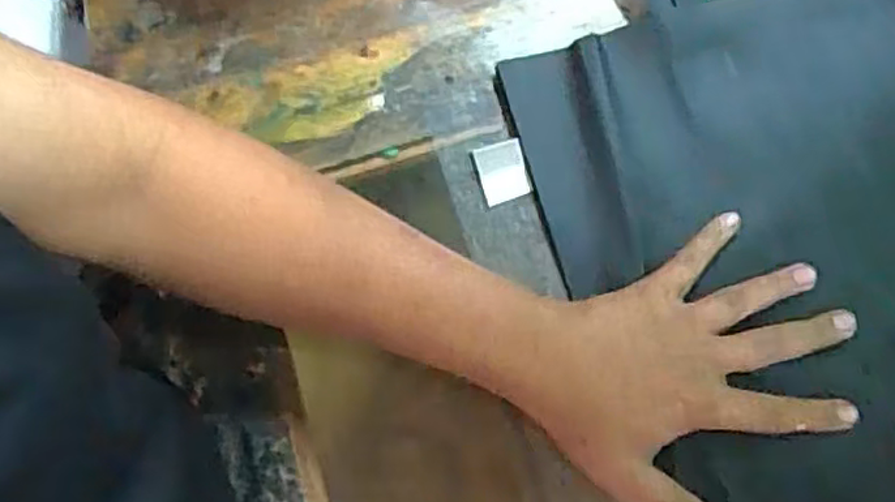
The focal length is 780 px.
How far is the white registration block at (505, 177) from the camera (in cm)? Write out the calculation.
Opposite edges: (491, 143), (509, 203)
Actual size ~ 3.9 cm
Apparent size = sqrt((509 - 491)**2 + (203 - 143)**2) = 63 px
Depth = focal length * actual size / apparent size = 780 * 3.9 / 63 = 48.3 cm
